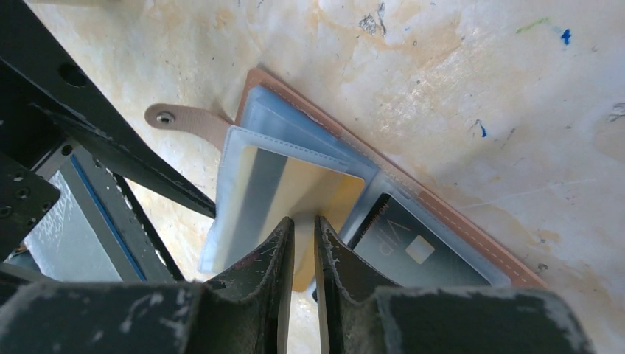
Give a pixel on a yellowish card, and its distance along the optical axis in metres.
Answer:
(295, 184), 0.146 metres

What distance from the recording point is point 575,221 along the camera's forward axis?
103mm

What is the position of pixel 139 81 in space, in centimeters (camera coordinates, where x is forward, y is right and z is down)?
(23.6, -12.9, -7.3)

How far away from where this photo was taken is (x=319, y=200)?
0.15 meters

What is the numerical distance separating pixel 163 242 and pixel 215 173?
4.89 inches

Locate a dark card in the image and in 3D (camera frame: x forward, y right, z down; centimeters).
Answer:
[402, 243], at (14.2, 4.0, 2.9)

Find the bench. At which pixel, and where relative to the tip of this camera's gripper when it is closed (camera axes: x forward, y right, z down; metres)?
(516,110), offset (-0.045, 0.071, -0.043)

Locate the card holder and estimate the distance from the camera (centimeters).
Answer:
[413, 188], 13.3 centimeters

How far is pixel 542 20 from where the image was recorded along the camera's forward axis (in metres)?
0.09

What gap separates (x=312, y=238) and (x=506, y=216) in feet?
0.28

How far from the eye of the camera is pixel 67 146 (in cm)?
16.4

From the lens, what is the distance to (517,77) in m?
0.10

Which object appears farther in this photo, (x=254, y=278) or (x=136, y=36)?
(x=136, y=36)

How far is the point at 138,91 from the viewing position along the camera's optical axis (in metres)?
0.24

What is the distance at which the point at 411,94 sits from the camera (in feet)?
0.40

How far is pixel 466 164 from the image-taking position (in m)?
0.12

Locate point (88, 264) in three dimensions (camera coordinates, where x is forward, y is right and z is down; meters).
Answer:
(0.444, -0.316, 0.120)

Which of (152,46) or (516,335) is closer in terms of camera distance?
(516,335)

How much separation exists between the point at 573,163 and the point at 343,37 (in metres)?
0.09

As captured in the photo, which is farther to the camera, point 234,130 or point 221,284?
point 234,130

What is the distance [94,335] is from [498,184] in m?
0.12
